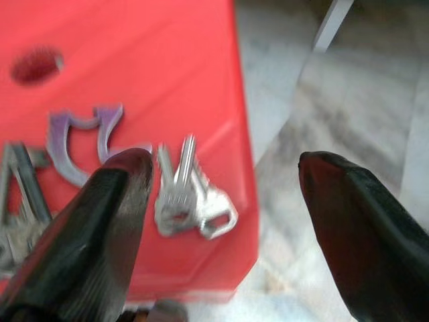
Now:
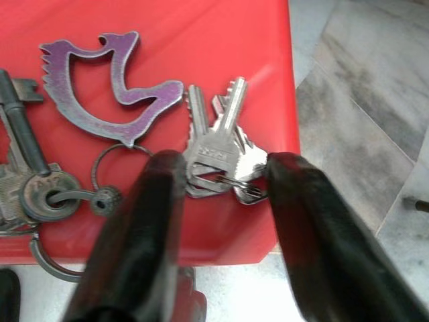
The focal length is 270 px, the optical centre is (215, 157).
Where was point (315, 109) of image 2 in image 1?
[298, 149]
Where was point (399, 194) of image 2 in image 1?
hidden
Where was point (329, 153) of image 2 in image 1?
hidden
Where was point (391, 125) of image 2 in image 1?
[371, 158]
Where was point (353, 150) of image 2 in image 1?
hidden
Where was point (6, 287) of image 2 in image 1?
out of view
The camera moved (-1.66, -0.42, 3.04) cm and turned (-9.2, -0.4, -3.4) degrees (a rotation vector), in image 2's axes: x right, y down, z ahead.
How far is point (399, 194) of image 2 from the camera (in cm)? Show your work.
Match in image 1: hidden, so can't triangulate
Estimated depth: about 57.7 cm
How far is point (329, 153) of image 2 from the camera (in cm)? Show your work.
Match in image 1: hidden, so can't triangulate
Estimated depth: about 58.8 cm
